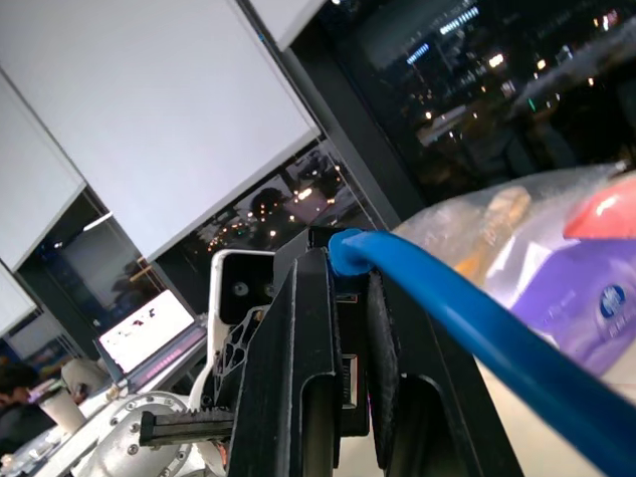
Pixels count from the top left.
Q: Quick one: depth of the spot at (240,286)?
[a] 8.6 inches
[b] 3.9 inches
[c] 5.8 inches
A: a
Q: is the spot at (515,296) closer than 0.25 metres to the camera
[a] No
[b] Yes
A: a
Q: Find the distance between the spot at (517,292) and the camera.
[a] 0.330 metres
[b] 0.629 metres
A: a
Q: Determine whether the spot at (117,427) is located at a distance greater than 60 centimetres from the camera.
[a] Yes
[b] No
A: b
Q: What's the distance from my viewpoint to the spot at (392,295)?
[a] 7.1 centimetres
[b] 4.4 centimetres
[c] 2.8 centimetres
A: a
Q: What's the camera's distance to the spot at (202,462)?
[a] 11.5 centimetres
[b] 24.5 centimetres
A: b
